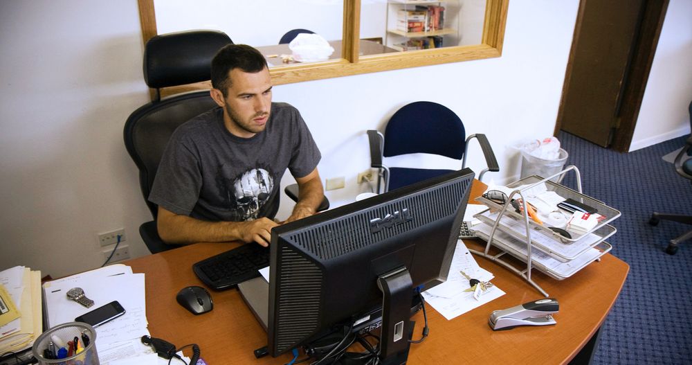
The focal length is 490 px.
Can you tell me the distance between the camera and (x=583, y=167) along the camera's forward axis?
153 inches

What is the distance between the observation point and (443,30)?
11.9 ft

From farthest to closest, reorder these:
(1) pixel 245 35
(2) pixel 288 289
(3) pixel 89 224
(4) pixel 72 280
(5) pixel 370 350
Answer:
(1) pixel 245 35 > (3) pixel 89 224 > (4) pixel 72 280 > (5) pixel 370 350 > (2) pixel 288 289

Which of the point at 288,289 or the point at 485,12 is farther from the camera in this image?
the point at 485,12

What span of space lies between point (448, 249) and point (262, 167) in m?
0.88

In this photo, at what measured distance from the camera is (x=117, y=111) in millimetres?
2049

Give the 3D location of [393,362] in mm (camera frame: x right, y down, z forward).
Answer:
(108, 411, 1118)

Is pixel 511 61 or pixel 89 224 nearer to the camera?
pixel 89 224

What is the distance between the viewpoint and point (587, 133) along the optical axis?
4340mm

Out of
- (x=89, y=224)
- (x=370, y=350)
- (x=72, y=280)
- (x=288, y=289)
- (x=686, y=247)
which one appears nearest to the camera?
(x=288, y=289)

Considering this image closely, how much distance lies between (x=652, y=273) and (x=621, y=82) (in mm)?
1891

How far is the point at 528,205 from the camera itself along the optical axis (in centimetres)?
149

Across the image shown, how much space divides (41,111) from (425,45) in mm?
2569

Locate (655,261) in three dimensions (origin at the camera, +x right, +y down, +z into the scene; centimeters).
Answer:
(178, 45, 281)

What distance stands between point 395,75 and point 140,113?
146cm

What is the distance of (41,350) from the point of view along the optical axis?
0.99 metres

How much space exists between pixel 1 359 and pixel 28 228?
3.90 ft

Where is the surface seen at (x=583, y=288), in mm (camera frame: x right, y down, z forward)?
(684, 306, 1413)

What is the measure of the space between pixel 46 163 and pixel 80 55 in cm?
47

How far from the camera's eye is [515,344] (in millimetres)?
1199

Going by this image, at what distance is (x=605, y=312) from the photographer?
4.33 feet

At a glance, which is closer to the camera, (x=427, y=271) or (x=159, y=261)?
(x=427, y=271)

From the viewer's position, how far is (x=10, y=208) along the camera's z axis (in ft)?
6.60
